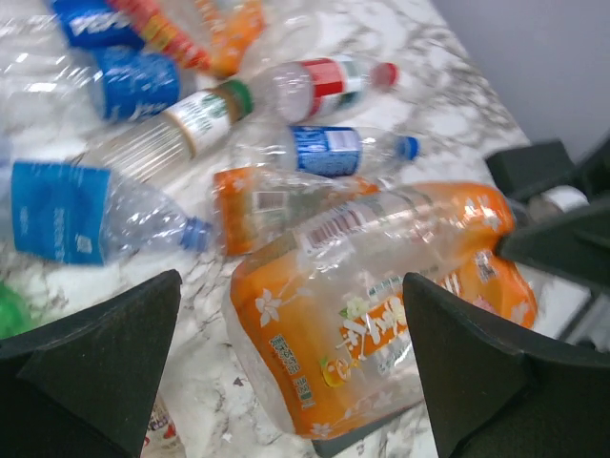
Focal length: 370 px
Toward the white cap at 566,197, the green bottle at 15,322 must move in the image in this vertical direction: up.
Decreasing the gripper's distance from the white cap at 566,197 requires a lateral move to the right.
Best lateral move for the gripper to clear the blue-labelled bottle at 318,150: left.
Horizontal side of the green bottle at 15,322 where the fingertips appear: right
